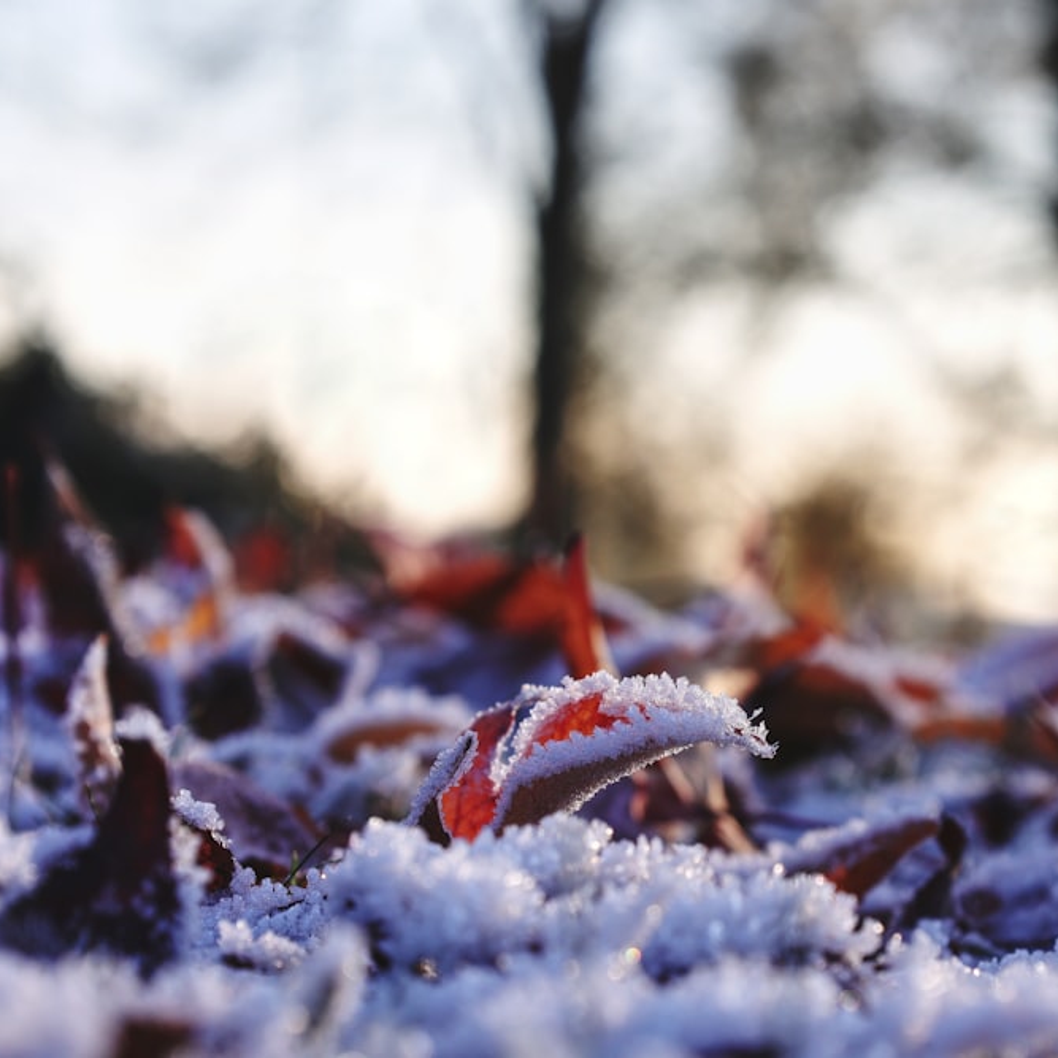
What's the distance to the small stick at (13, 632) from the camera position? 48.9 cm.
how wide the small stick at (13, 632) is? 0.3 cm.
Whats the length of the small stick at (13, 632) 7.5 cm.
